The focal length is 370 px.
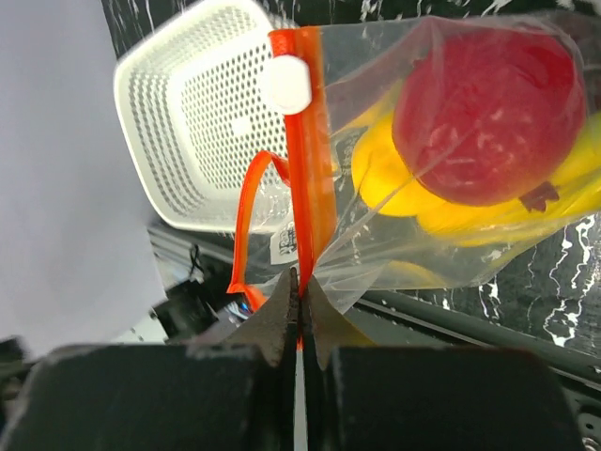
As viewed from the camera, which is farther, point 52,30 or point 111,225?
point 111,225

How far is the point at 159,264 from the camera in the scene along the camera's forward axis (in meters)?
0.88

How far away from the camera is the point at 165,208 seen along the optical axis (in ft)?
1.91

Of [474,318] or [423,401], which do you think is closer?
[423,401]

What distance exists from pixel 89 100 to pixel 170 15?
28.5 centimetres

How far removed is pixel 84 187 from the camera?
0.72 meters

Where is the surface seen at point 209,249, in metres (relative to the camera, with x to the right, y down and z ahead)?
(-0.177, 0.037, 0.691)

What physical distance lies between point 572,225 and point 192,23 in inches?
15.85

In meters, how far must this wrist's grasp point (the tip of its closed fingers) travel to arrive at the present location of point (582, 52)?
0.26

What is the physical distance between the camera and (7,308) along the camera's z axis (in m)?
0.67

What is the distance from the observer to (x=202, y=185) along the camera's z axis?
24.13 inches

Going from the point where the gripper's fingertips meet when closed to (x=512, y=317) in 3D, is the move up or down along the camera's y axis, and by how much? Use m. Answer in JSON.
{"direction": "down", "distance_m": 0.066}

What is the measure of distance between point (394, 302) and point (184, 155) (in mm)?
406

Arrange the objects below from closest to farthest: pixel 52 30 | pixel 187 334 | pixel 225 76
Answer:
pixel 225 76 < pixel 187 334 < pixel 52 30

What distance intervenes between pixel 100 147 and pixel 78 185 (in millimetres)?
87

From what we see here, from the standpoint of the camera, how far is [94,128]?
712mm

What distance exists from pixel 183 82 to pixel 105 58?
10.73 inches

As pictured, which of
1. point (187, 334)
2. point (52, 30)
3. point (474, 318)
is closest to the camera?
point (474, 318)

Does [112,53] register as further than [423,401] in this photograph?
Yes

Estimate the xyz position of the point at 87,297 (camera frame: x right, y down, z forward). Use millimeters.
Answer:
(-460, 144, 774)

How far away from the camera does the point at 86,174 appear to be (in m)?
0.72

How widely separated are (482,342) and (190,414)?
1.399ft

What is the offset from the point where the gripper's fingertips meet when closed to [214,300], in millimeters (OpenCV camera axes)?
(-147, 98, 460)

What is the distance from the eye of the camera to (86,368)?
0.03 m

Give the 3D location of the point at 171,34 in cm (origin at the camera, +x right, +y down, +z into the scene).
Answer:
(-14.7, -21.5, 40.2)

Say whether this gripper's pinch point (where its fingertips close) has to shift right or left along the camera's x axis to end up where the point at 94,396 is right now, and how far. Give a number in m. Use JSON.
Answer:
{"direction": "left", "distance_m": 0.016}

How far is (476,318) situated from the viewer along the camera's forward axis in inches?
15.09
